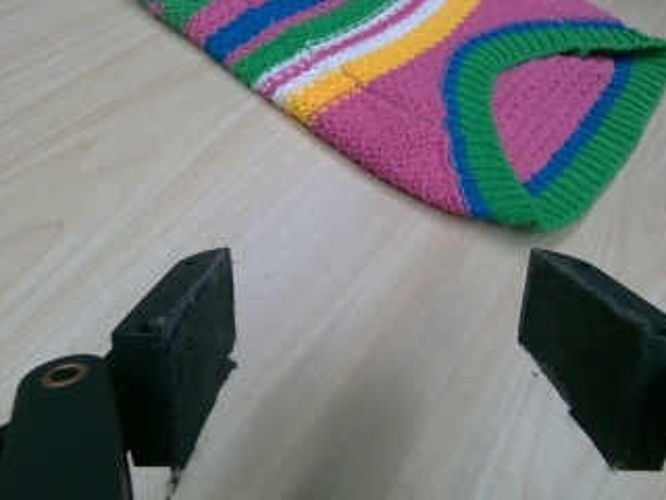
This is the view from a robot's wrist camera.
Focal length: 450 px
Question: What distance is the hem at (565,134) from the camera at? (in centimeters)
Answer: 19.0 centimetres.

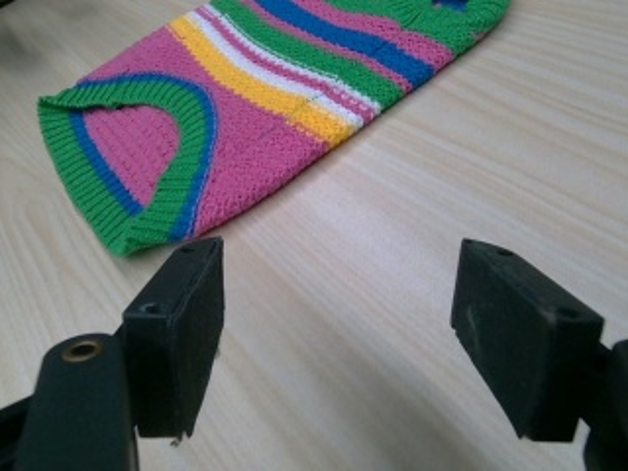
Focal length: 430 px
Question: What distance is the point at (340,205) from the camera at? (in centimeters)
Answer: 17.6 centimetres.

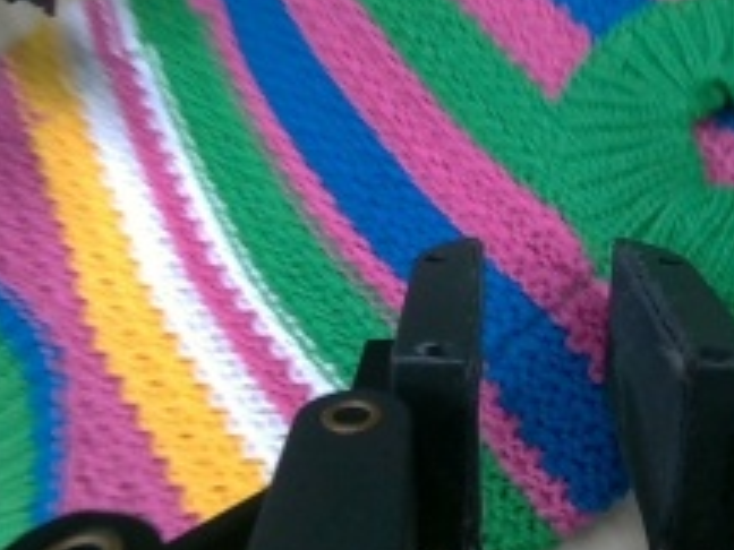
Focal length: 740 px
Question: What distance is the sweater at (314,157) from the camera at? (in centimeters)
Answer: 14.6 centimetres.

